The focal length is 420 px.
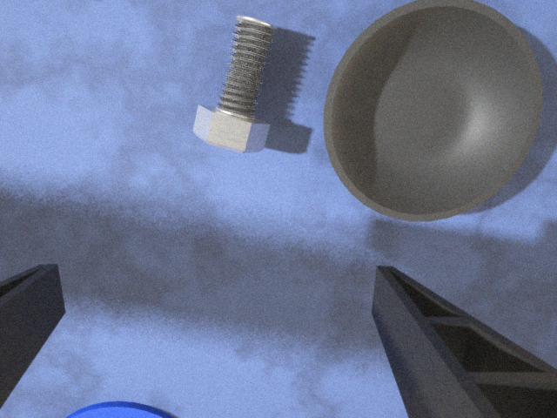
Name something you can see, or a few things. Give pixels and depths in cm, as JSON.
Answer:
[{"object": "bolt", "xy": [238, 98], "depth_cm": 15.5}, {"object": "bowl", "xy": [432, 109], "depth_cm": 17.3}]

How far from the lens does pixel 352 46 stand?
0.146 m

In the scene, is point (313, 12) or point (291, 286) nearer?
point (313, 12)

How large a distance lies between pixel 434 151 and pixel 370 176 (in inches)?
1.24

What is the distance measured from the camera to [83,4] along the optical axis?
0.161 metres

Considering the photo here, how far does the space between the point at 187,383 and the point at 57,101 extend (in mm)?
149

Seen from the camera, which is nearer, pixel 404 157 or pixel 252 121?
pixel 252 121

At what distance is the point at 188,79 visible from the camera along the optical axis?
17.0cm

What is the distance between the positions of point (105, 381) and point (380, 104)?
19.1 centimetres

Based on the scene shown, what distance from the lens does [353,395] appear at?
22.3cm

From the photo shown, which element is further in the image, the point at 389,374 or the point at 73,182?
the point at 389,374

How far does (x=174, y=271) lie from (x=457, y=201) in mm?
128

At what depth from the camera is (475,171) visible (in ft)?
0.560

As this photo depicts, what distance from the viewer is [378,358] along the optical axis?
216mm

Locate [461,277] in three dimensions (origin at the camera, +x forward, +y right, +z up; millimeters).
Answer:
(203, 89, -33)

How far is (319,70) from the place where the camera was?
171mm

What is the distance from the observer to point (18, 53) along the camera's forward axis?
0.543ft

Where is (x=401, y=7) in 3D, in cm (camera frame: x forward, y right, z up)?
(14.2, 4.2, 6.9)
